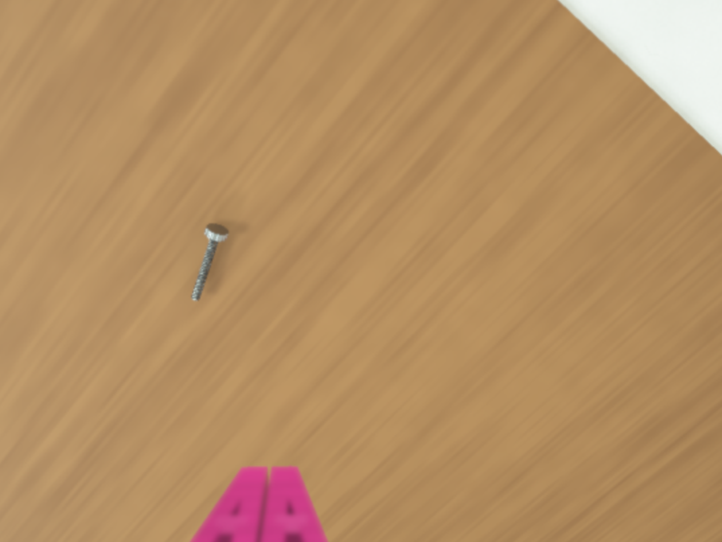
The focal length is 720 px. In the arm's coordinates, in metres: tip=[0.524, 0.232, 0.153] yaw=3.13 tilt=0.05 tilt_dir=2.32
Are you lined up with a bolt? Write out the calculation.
Bolt: pixel (214, 237)
Going straight down, the gripper lands at: (285, 173)
Offset right in the picture: about -0.022 m
Offset up in the picture: about -0.017 m
Picture right, in the arm's axes = (cos(yaw), sin(yaw)) = (cos(3.13), sin(3.13)) = (-1.000, 0.012)
Picture up, in the arm's axes = (-sin(yaw), cos(yaw)) = (-0.012, -1.000)
Move = offset right * picture right + offset up * picture up = -0.022 * (-1.000, 0.012) + (-0.017) * (-0.012, -1.000) = (0.022, 0.017) m
Target = tip + move = (0.524, 0.232) + (0.022, 0.017) = (0.546, 0.249) m
Distance to move = sqrt(0.022^2 + 0.017^2) = 0.028 m
Lined up (within 0.02 m)? 0.028 >= 0.02, so no
